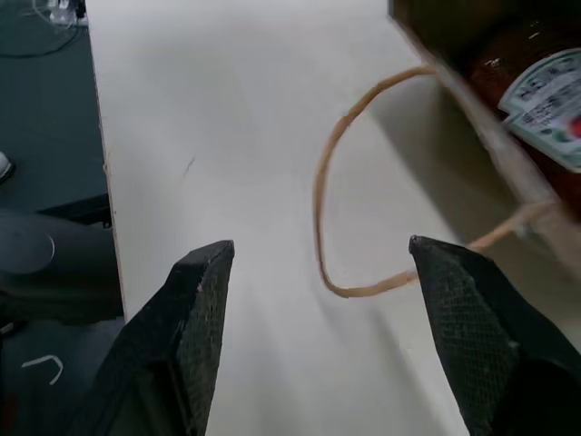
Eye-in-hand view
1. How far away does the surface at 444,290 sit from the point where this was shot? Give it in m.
~0.081 m
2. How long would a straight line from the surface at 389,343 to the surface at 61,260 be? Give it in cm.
~30.6 cm
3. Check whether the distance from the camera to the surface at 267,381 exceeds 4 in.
Yes
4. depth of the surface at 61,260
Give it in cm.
~33.0 cm
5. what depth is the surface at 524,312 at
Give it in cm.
~6.3 cm
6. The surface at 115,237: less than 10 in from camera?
Yes
